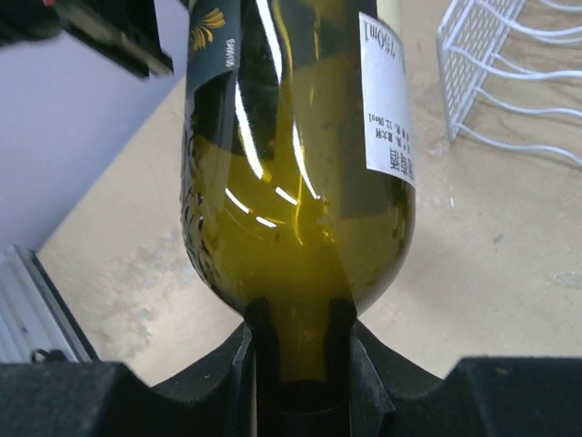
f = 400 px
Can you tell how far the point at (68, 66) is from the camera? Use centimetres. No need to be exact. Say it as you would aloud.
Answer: fifty-one centimetres
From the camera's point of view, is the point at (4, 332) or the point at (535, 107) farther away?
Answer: the point at (4, 332)
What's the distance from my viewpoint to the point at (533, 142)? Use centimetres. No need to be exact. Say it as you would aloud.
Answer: thirty-five centimetres
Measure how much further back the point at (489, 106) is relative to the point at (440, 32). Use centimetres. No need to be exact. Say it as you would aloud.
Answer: twelve centimetres
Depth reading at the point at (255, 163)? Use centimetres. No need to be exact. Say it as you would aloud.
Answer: ten centimetres
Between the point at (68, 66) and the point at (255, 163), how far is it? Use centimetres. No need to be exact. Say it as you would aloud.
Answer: fifty-three centimetres
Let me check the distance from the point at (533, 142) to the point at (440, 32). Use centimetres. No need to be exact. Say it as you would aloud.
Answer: sixteen centimetres
